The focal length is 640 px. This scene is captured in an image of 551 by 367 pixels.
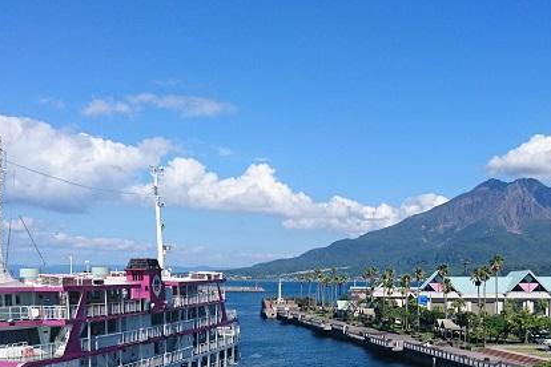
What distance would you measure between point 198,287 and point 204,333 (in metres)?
4.07

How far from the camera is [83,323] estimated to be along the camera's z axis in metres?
39.4

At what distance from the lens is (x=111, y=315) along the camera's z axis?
4207cm

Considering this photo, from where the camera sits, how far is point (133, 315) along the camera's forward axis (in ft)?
149

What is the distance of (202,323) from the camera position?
184 ft

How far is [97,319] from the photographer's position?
134 ft

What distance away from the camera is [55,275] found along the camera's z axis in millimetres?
39816

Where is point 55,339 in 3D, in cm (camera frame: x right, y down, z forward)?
(-1282, 937, 3880)

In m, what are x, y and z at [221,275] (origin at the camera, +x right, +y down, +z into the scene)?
(-4.99, 8.99, 61.49)

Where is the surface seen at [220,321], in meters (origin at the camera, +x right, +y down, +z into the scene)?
(-5.07, 13.06, 59.97)

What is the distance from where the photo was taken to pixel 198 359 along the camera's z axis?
5456 centimetres

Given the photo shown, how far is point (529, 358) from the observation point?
71.0 m

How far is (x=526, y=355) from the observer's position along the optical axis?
7377 cm
